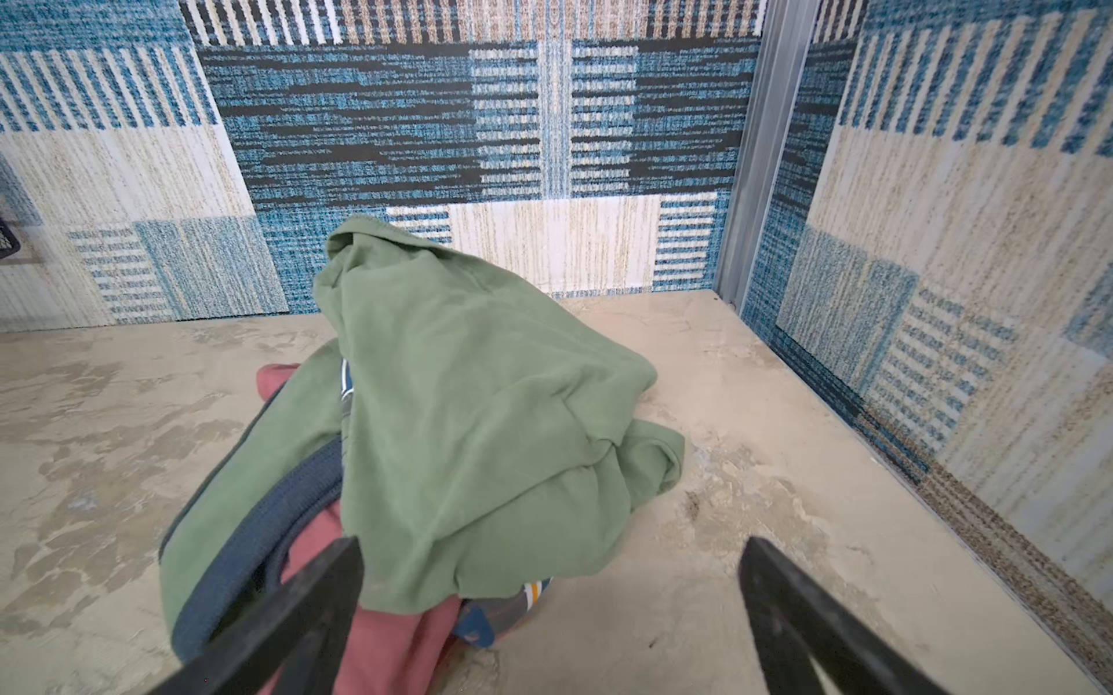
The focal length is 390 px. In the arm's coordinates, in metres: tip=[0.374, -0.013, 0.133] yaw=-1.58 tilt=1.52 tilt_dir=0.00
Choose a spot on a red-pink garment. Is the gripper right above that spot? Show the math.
Red-pink garment: pixel (396, 645)
Going straight down, the gripper lands: below the picture
Offset right in the picture ≈ -0.058 m
Offset up in the picture ≈ 0.017 m
Picture right, in the arm's axes = (cos(yaw), sin(yaw)) = (cos(-1.58), sin(-1.58)) = (-0.009, -1.000)
Picture up, in the arm's axes = (-sin(yaw), cos(yaw)) = (1.000, -0.009)
Move = offset right × picture right + offset up × picture up = -0.058 × (-0.009, -1.000) + 0.017 × (1.000, -0.009) = (0.018, 0.058) m
Target = tip + move = (0.374, -0.013) + (0.018, 0.058) = (0.392, 0.045) m
Length of the move = √(0.018² + 0.058²) = 0.061 m
Lined up (within 0.02 m)? 0.061 ≥ 0.02, so no
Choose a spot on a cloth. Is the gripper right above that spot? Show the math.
Cloth: pixel (504, 461)
Going straight down, the gripper lands: below the picture
Offset right in the picture ≈ -0.018 m
Offset up in the picture ≈ 0.057 m
Picture right, in the arm's axes = (cos(yaw), sin(yaw)) = (cos(-1.58), sin(-1.58)) = (-0.009, -1.000)
Picture up, in the arm's axes = (-sin(yaw), cos(yaw)) = (1.000, -0.009)
Move = offset right × picture right + offset up × picture up = -0.018 × (-0.009, -1.000) + 0.057 × (1.000, -0.009) = (0.057, 0.017) m
Target = tip + move = (0.374, -0.013) + (0.057, 0.017) = (0.431, 0.004) m
Length of the move = √(0.057² + 0.017²) = 0.059 m
Lined up (within 0.02 m)? 0.059 ≥ 0.02, so no
